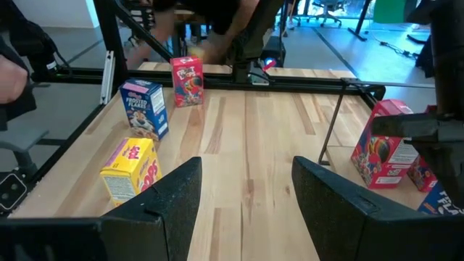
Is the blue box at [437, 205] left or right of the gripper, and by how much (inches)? 9.5 right
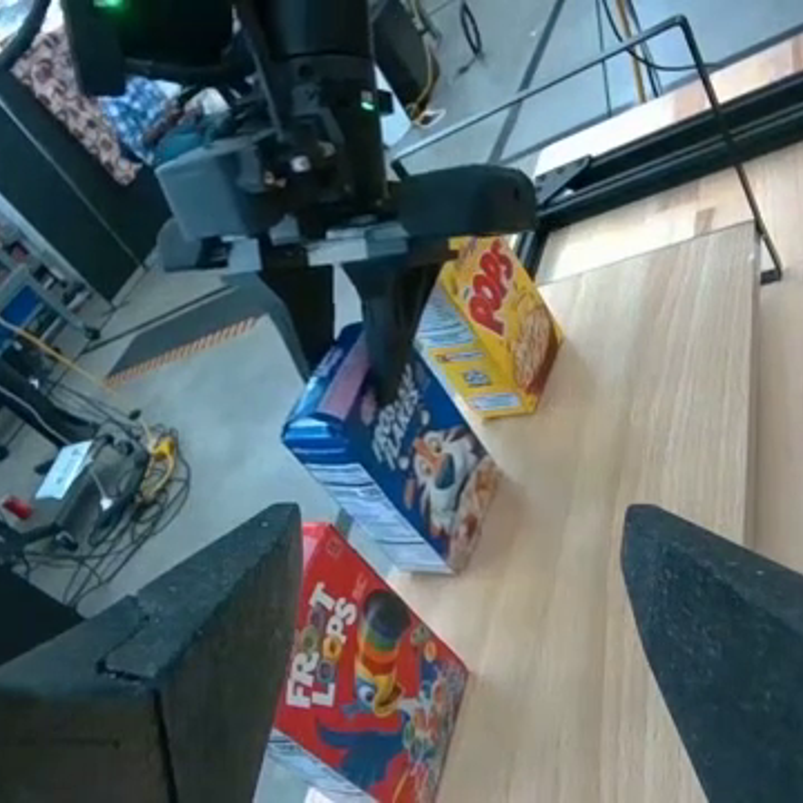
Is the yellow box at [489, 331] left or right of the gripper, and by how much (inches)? 1.6 right
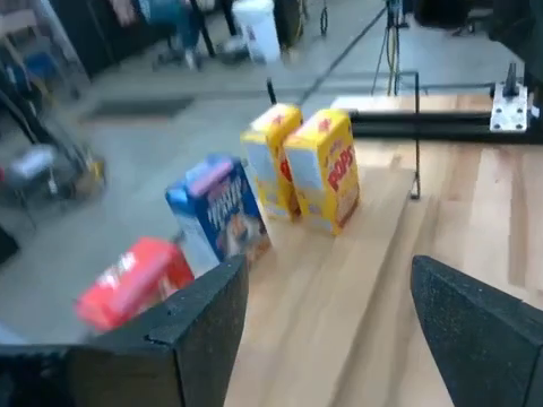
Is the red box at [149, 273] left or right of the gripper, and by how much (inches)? 4.6 left
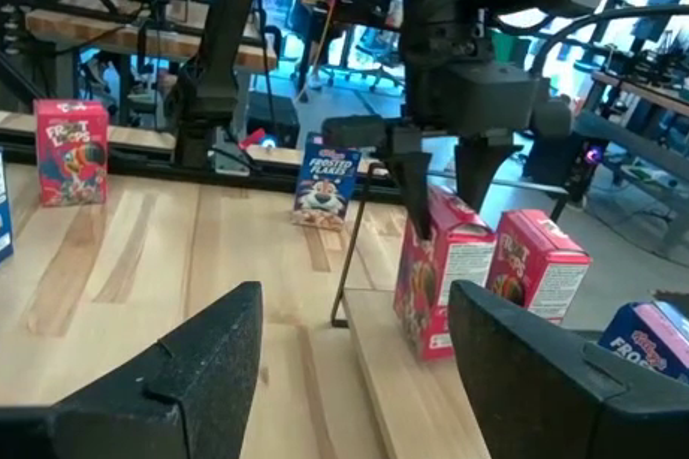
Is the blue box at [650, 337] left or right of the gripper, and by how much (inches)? 7.7 right
